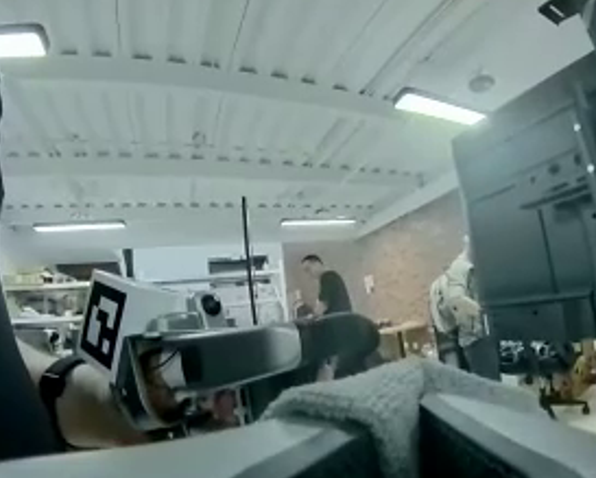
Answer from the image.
Is the point at <151, 9> more in the foreground than the point at <372, 64>?
Answer:
Yes.
Find the distance between the point at <380, 64> and the camera. (in feet) Reply in plain English.
Answer:
7.5 feet, roughly.
Which one's nearer, the point at <245, 350> or the point at <496, 223>? Reply in plain English.
Answer:
The closer one is the point at <245, 350>.
If I'm looking through this camera, how far away is the point at <485, 350>? (in feet) Reply in plain English.
Answer:
Estimated at 6.6 feet.
Depth of the point at <483, 90> from the viewer? (in feet) Reply in plain English.
Answer:
I'd say 6.4 feet.
Please compute the straight-line distance between the point at <483, 90> and the point at <496, 223>. (in feet) Reply in plain English.
Answer:
Roughly 5.5 feet.
